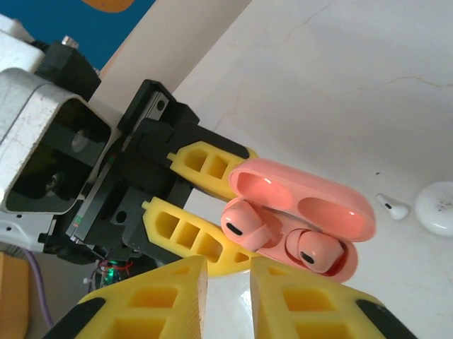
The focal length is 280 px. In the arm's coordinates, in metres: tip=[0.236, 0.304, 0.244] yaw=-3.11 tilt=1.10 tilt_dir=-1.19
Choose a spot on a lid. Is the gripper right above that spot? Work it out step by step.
Lid: at (304, 205)
Spot straight below the gripper: (364, 308)
Error right in the image ≈ 0.023 m, after correcting for the viewing angle (in raw pixels, the point is left of the landing spot)
Error up in the image ≈ 0.024 m
Image right, in the arm's axes = (cos(yaw), sin(yaw)) = (cos(-3.11), sin(-3.11)) = (-1.000, -0.032)
Image up, in the arm's axes = (-sin(yaw), cos(yaw)) = (0.032, -1.000)
Move = error right · image right + error up · image up = 0.023 · (-1.000, -0.032) + 0.024 · (0.032, -1.000) = (-0.022, -0.025) m
Target = tip + move = (0.236, 0.304) + (-0.022, -0.025) = (0.214, 0.279) m
Length of the move = √((-0.022)² + (-0.025)²) = 0.033 m
Lined up (within 0.02 m)? 0.033 ≥ 0.02, so no
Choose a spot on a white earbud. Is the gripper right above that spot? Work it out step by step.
White earbud: at (390, 205)
Spot straight below the gripper: (364, 308)
Error right in the image ≈ 0.046 m
Error up in the image ≈ 0.089 m
Image right, in the arm's axes = (cos(yaw), sin(yaw)) = (cos(-3.11), sin(-3.11)) = (-1.000, -0.032)
Image up, in the arm's axes = (-sin(yaw), cos(yaw)) = (0.032, -1.000)
Move = error right · image right + error up · image up = 0.046 · (-1.000, -0.032) + 0.089 · (0.032, -1.000) = (-0.043, -0.090) m
Target = tip + move = (0.236, 0.304) + (-0.043, -0.090) = (0.193, 0.214) m
Length of the move = √((-0.043)² + (-0.090)²) = 0.100 m
Lined up (within 0.02 m)? 0.100 ≥ 0.02, so no
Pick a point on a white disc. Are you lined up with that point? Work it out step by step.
White disc: at (435, 207)
Spot straight below the gripper: (364, 308)
Error right in the image ≈ 0.079 m
Error up in the image ≈ 0.077 m
Image right, in the arm's axes = (cos(yaw), sin(yaw)) = (cos(-3.11), sin(-3.11)) = (-1.000, -0.032)
Image up, in the arm's axes = (-sin(yaw), cos(yaw)) = (0.032, -1.000)
Move = error right · image right + error up · image up = 0.079 · (-1.000, -0.032) + 0.077 · (0.032, -1.000) = (-0.077, -0.080) m
Target = tip + move = (0.236, 0.304) + (-0.077, -0.080) = (0.159, 0.224) m
Length of the move = √((-0.077)² + (-0.080)²) = 0.111 m
Lined up (within 0.02 m)? 0.111 ≥ 0.02, so no
